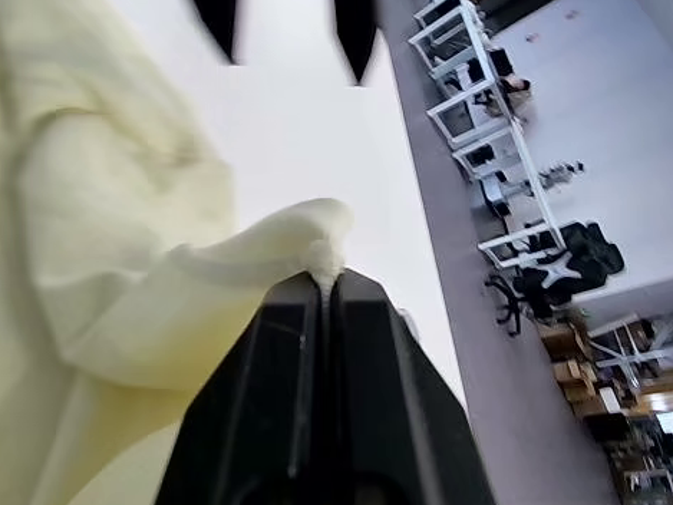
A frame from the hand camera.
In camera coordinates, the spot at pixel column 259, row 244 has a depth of 10.5 cm.
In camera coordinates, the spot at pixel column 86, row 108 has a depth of 21.5 cm.
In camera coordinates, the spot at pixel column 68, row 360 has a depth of 17.5 cm.
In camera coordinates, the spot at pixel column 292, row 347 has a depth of 6.7 cm.
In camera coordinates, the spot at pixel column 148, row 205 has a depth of 22.9 cm.
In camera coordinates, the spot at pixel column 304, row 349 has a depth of 6.7 cm.
